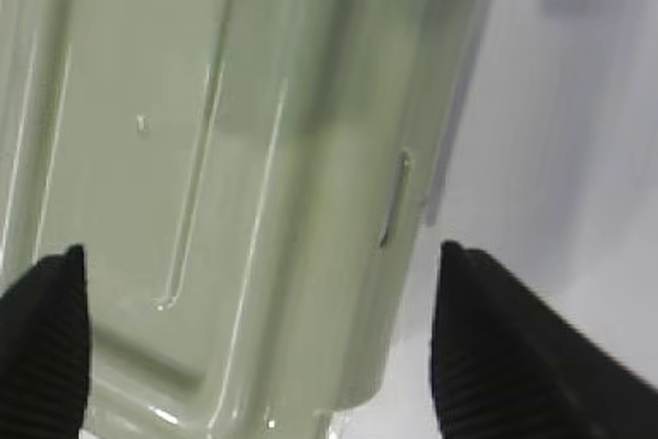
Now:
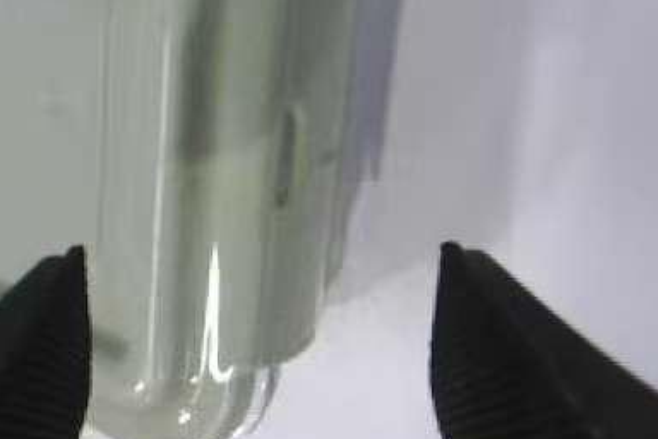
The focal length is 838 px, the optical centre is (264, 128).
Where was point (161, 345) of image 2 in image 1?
[238, 378]
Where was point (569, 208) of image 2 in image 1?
[630, 272]
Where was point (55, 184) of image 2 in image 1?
[134, 205]
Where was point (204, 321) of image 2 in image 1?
[289, 357]
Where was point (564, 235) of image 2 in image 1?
[622, 298]
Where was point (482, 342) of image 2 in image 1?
on the gripper
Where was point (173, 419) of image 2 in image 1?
out of view
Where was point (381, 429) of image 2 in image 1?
out of view
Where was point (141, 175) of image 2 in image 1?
[238, 204]
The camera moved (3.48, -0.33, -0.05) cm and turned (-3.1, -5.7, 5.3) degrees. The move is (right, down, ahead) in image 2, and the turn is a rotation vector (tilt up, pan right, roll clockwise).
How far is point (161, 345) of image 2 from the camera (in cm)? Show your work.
Same point in image 1: (238, 378)
Lens distortion: small
With the camera's turn undone = (238, 378) rotated by (3.1, 5.7, -5.3) degrees = (342, 328)
Disparity in x = 342 - 161 = 181 px
Pixels from centre = 342 - 264 = 78 px
Depth = (focal length * move right - pixels from centre * move ahead) / disparity = (838 * 3.48 - 78 * (-0.05)) / 181 = (2916.24 - (-3.9)) / 181 = 2920.14 / 181 = 16.1 cm
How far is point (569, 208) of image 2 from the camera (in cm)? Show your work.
Same point in image 1: (630, 272)
Lens distortion: small
With the camera's turn undone = (630, 272) rotated by (3.1, 5.7, -5.3) degrees = (741, 192)
Disparity in x = 741 - 569 = 172 px
Pixels from centre = 741 - 264 = 477 px
Depth = (focal length * move right - pixels from centre * move ahead) / disparity = (838 * 3.48 - 477 * (-0.05)) / 172 = (2916.24 - (-23.85)) / 172 = 2940.09 / 172 = 17.1 cm
